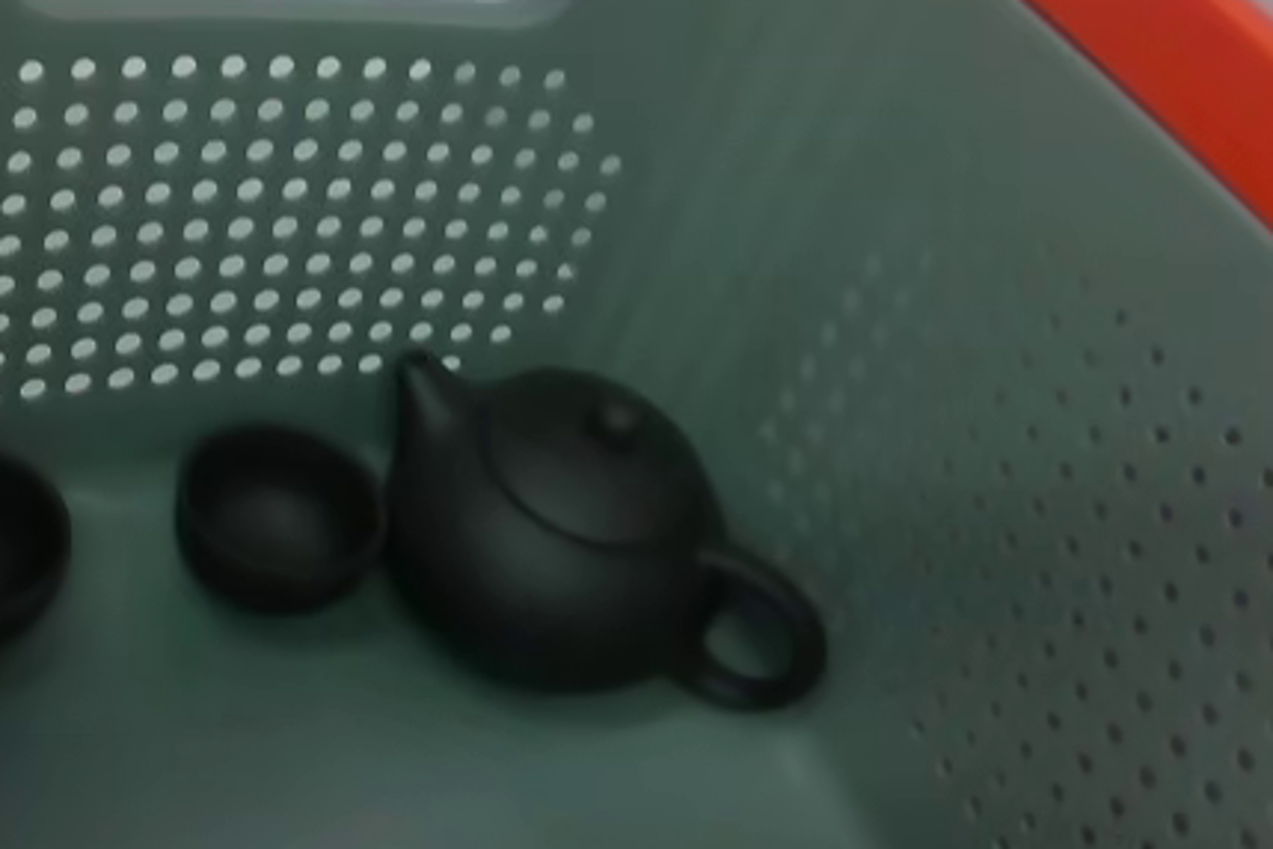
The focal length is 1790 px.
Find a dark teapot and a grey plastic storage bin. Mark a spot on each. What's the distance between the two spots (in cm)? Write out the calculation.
Dark teapot: pixel (559, 544), depth ≈ 39.1 cm
Grey plastic storage bin: pixel (778, 170), depth ≈ 39.0 cm
Gap in the image plane ≈ 9.4 cm
Depth gap = 39.1 - 39.0 = 0.1 cm
Straight-line distance = √(gap in the image plane² + depth gap²) = √(9.4² + 0.1²) = 9.4 cm
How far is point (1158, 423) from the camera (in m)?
0.324
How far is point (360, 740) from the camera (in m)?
0.392
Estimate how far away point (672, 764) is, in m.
0.408
